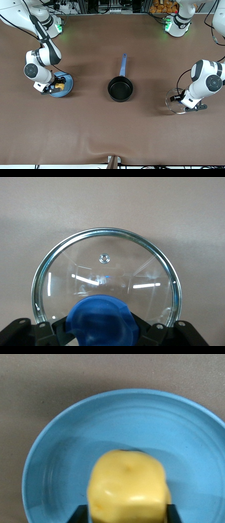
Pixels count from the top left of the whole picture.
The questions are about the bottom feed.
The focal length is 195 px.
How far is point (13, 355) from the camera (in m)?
0.159
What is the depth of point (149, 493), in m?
0.139
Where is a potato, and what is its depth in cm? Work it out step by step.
Position in the image: (126, 502)
Edges: (89, 508), (166, 508)
Apparent size = 166 - 89 = 77 px
Actual size ~ 5.8 cm
Depth = focal length * actual size / apparent size = 195 * 5.8 / 77 = 14.7 cm
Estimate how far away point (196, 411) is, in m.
0.150
